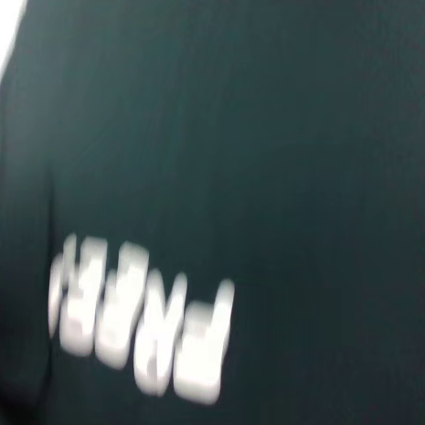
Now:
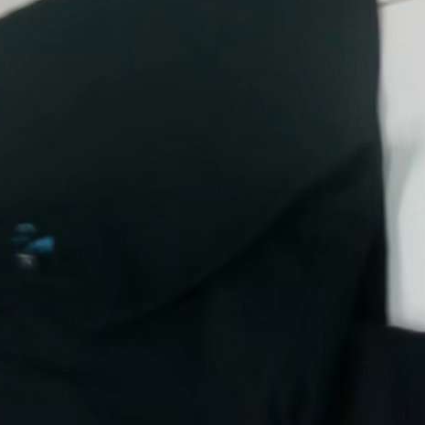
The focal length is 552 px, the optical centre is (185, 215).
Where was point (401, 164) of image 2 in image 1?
out of view
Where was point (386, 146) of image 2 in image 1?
out of view
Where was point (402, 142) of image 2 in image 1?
out of view
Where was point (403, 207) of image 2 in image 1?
out of view
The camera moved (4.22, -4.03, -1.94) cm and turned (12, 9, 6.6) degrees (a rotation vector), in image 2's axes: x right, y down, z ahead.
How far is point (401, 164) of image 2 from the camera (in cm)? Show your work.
In image 1: out of view, so can't triangulate
Estimated depth ≈ 30.3 cm
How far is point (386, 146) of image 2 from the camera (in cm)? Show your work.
In image 1: out of view, so can't triangulate
Estimated depth ≈ 31.2 cm
